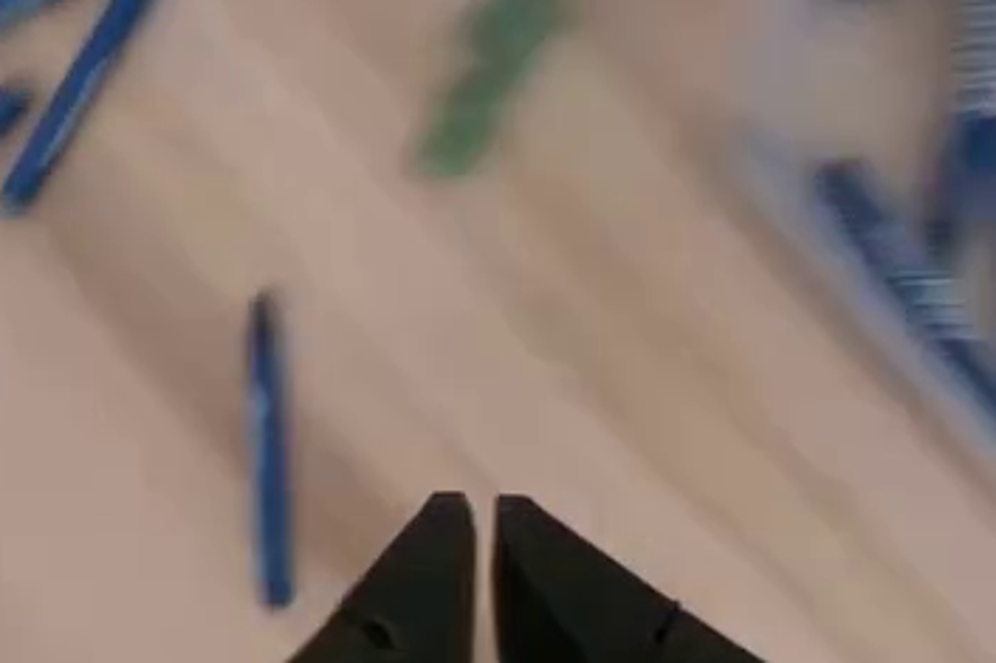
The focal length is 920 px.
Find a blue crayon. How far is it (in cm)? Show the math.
Pixel: (269, 393)
Edges: (262, 294), (277, 607)
Span in pixels = sqrt((277 - 262)^2 + (607 - 294)^2) = 313 px
True span ≈ 8.8 cm
Depth = focal length * true span / span in pixels = 920 * 8.8 / 313 = 25.9 cm
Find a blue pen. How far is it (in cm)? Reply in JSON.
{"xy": [100, 55], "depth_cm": 24.4}
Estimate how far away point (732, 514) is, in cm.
23.6
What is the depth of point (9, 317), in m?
0.260
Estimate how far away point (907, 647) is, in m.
0.234
